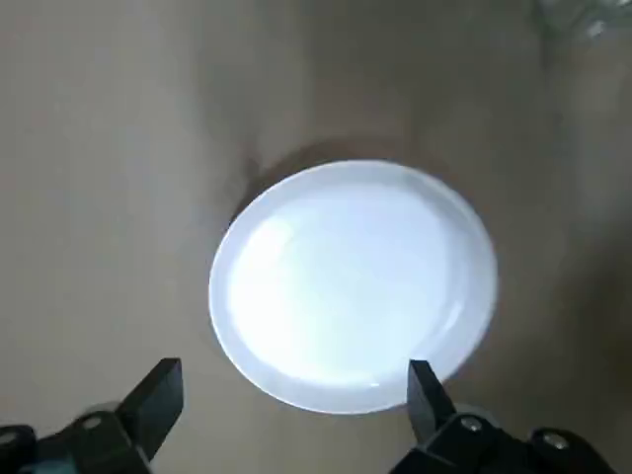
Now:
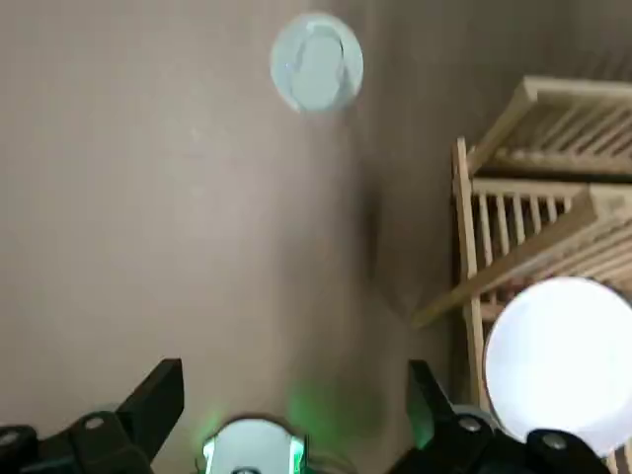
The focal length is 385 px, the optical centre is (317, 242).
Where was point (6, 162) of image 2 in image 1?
out of view
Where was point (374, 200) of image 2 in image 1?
out of view
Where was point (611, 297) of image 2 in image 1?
out of view
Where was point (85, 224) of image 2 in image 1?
[107, 344]
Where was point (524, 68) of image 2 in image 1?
out of view
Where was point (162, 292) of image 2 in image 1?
[247, 447]
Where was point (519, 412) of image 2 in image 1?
out of view
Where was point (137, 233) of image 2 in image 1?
[204, 353]
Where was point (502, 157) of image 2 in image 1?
out of view
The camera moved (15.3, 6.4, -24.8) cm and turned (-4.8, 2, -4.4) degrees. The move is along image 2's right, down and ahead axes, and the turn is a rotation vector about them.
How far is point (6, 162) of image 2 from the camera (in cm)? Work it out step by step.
Match in image 1: out of view, so can't triangulate
Depth by eye ≈ 48.6 cm
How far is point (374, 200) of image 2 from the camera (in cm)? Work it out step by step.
Match in image 1: out of view, so can't triangulate
Depth by eye ≈ 52.5 cm
